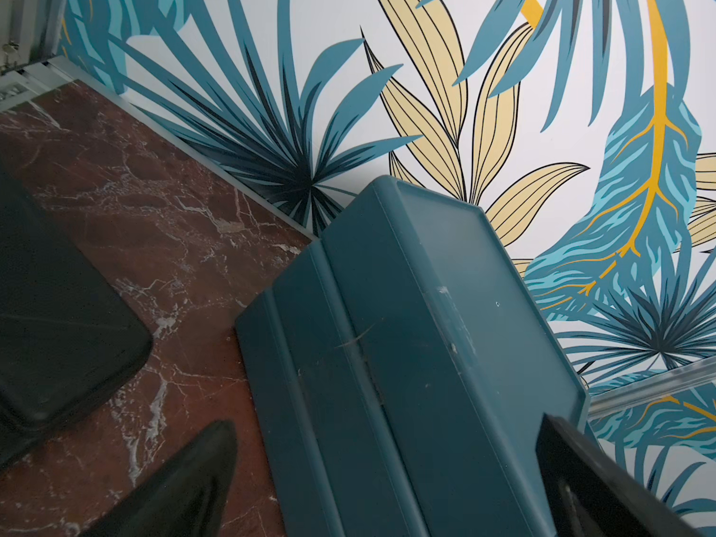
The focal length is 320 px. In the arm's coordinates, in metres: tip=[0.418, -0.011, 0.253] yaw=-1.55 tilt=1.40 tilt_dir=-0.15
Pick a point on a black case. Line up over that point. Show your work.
Black case: pixel (40, 341)
Where the gripper would land: below the image
Gap right in the image ≈ -0.100 m
Gap up in the image ≈ 0.064 m
Image right, in the arm's axes = (cos(yaw), sin(yaw)) = (cos(-1.55), sin(-1.55)) = (0.021, -1.000)
Image up, in the arm's axes = (-sin(yaw), cos(yaw)) = (1.000, 0.021)
Move = gap right * image right + gap up * image up = -0.100 * (0.021, -1.000) + 0.064 * (1.000, 0.021) = (0.062, 0.101) m
New position = tip + move = (0.418, -0.011) + (0.062, 0.101) = (0.480, 0.090) m
Distance to move = sqrt(0.062^2 + 0.101^2) = 0.119 m
Lined up already (within 0.02 m)? 0.119 >= 0.02, so no
